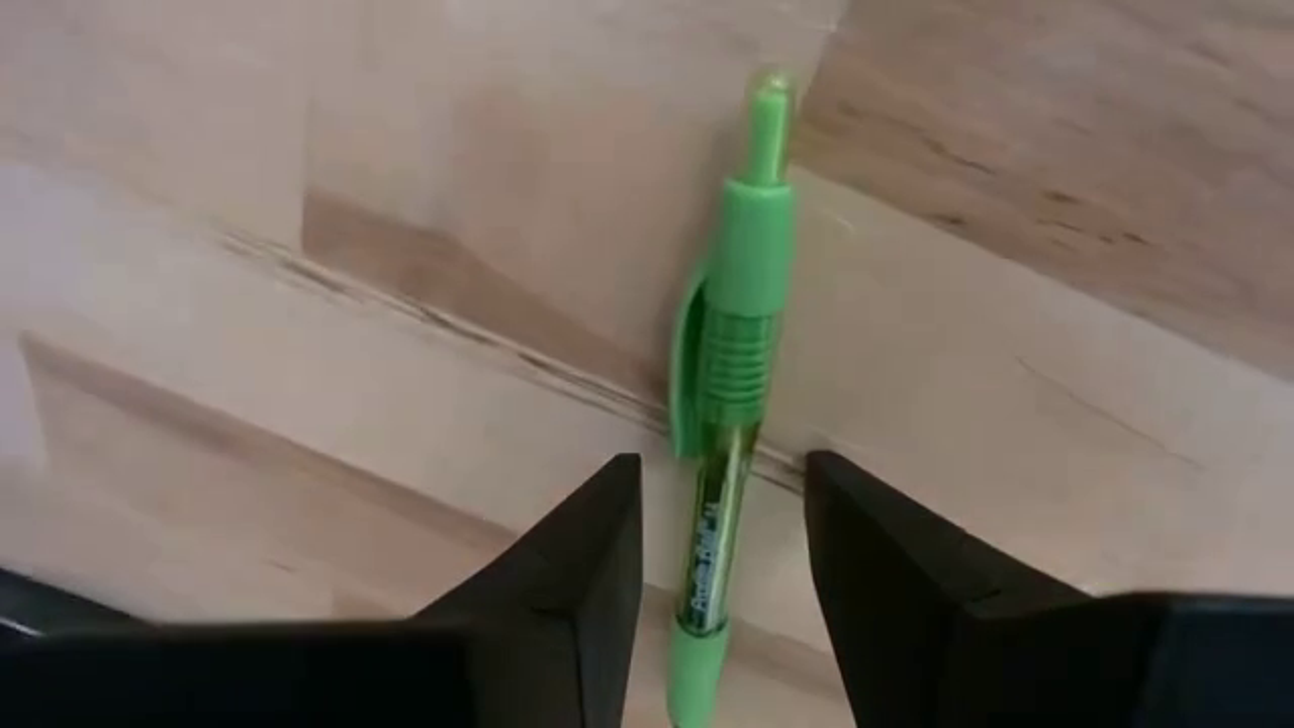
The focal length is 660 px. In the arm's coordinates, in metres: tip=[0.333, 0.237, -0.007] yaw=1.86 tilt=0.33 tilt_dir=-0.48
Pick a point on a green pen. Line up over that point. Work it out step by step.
Green pen: pixel (722, 423)
Where the gripper would land: (724, 477)
Offset right in the picture ≈ -0.001 m
Offset up in the picture ≈ 0.016 m
Picture right, in the arm's axes = (cos(yaw), sin(yaw)) = (cos(1.86), sin(1.86)) = (-0.285, 0.958)
Picture up, in the arm's axes = (-sin(yaw), cos(yaw)) = (-0.958, -0.285)
Move = offset right × picture right + offset up × picture up = -0.001 × (-0.285, 0.958) + 0.016 × (-0.958, -0.285) = (-0.015, -0.006) m
Goal = tip + move = (0.333, 0.237) + (-0.015, -0.006) = (0.318, 0.231) m
Length of the move = √((-0.015)² + (-0.006)²) = 0.016 m
Already lined up (within 0.02 m)? 0.016 < 0.02, so yes
